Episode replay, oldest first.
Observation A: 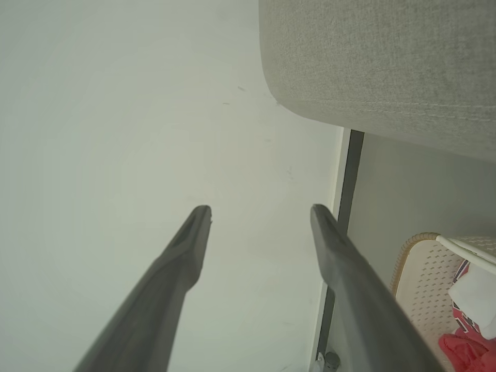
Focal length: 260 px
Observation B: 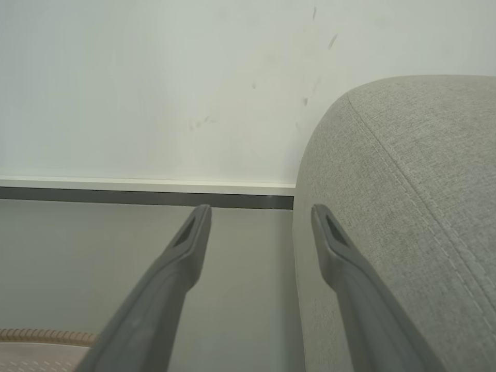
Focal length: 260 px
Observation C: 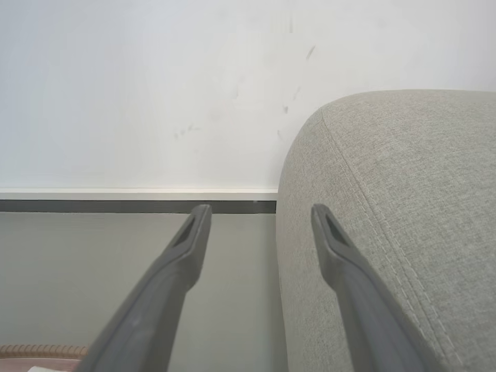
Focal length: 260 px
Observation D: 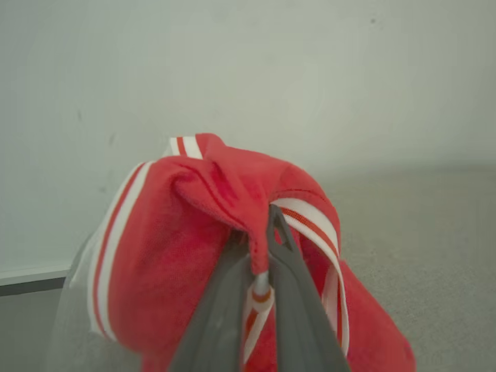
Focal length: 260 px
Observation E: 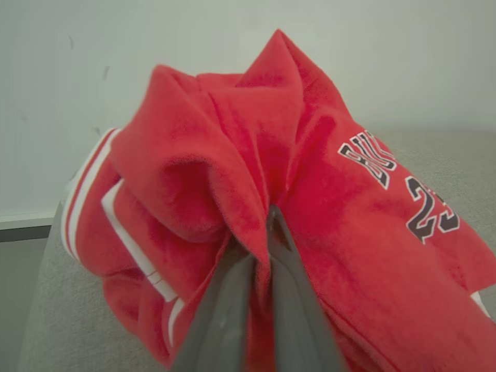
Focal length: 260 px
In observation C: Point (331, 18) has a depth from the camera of 378 mm.
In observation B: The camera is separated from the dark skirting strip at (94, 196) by 607 mm.
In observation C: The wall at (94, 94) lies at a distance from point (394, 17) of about 503 mm.
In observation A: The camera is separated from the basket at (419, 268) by 390 mm.
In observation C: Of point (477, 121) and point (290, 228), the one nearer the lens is point (477, 121).
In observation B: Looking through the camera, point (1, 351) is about 254 mm away.
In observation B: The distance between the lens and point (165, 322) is 68 mm.
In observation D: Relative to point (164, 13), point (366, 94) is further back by 103 mm.
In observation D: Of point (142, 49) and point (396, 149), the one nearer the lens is point (142, 49).
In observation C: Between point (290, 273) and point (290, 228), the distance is 50 mm.
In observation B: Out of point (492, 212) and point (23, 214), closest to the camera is point (492, 212).
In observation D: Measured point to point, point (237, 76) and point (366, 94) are 215 mm apart.
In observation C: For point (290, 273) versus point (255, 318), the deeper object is point (255, 318).
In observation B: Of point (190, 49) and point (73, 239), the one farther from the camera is point (73, 239).
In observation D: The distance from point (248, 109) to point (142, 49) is 154 mm.
